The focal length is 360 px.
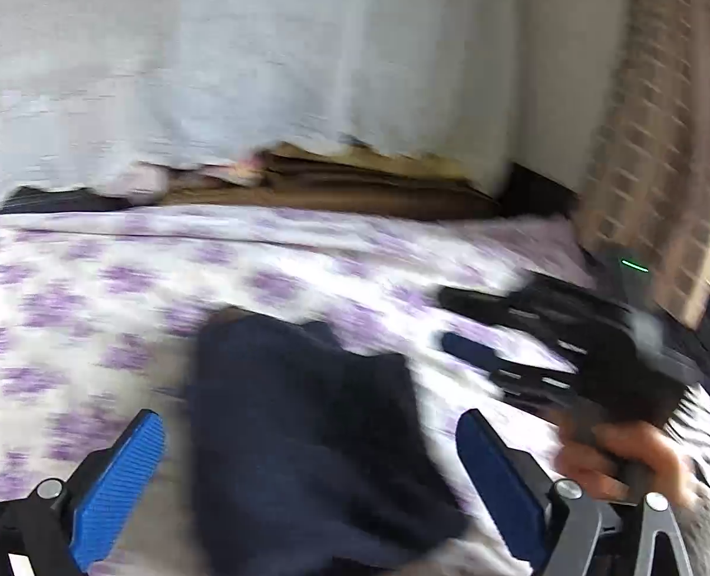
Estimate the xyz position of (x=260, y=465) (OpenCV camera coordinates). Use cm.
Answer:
(-5.6, 10.8, 19.6)

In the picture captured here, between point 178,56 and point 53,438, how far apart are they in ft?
1.67

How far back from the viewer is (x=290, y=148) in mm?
554

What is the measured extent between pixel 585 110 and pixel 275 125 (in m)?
0.65

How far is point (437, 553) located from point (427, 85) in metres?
0.68

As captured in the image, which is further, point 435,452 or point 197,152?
point 197,152

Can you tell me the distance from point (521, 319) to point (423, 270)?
0.868ft

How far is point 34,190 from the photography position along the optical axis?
0.40 m

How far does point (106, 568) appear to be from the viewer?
4.62 inches

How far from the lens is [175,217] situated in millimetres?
389

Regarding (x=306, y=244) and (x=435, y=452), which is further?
(x=306, y=244)

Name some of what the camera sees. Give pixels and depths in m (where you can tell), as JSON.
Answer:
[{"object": "pale blue-grey cover", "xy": [137, 75], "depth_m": 0.394}, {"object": "small dark navy garment", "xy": [314, 458], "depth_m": 0.217}, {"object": "checked beige curtain", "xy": [667, 134]}]

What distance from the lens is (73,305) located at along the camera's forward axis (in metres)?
0.28

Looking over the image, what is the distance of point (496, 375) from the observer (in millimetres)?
235

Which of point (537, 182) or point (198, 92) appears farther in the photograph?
point (537, 182)

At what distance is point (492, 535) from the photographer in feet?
0.64

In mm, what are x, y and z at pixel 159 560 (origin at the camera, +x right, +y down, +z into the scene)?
(-104, 152, 136)

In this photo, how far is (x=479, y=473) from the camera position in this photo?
9.4cm
